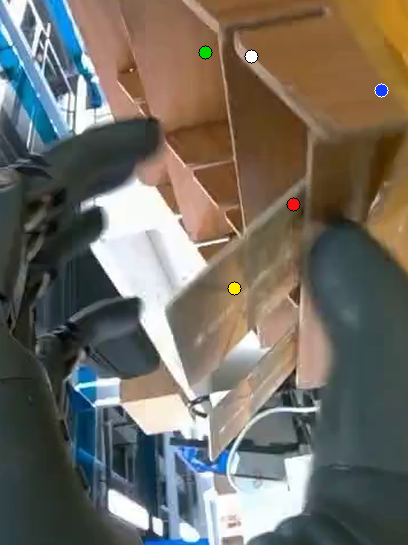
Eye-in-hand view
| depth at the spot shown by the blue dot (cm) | 9.2 |
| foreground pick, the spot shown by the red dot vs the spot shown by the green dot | spot shown by the red dot |
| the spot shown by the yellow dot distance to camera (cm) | 12.7 |
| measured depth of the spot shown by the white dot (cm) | 9.8 |
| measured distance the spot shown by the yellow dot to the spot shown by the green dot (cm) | 11.1 |
